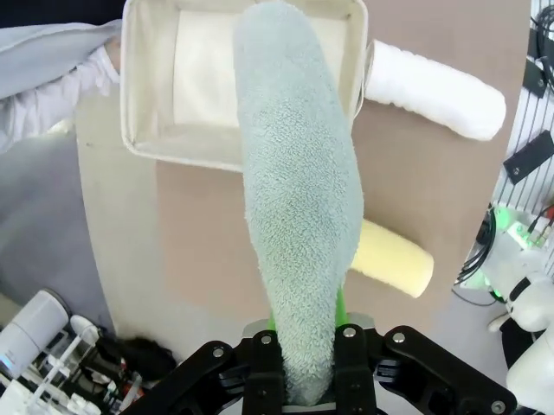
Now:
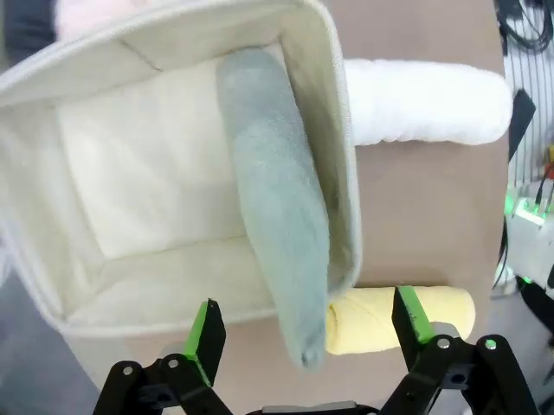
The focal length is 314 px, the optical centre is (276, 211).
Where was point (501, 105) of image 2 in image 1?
[493, 112]
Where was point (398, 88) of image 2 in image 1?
[411, 71]
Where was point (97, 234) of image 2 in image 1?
[175, 105]
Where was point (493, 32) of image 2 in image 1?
[519, 65]
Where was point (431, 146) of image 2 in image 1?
[436, 129]
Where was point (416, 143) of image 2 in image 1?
[421, 120]
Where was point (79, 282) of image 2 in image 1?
[152, 128]
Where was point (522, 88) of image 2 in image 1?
[548, 130]
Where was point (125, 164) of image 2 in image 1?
[215, 64]
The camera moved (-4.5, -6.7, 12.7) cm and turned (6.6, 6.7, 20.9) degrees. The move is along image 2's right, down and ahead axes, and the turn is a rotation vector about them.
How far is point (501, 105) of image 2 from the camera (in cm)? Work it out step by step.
Same point in image 1: (493, 112)
Lens distortion: too large to triangulate
Estimated depth ≈ 25.2 cm
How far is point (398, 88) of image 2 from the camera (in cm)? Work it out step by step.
Same point in image 1: (411, 71)
Lens distortion: too large to triangulate
Estimated depth ≈ 24.0 cm
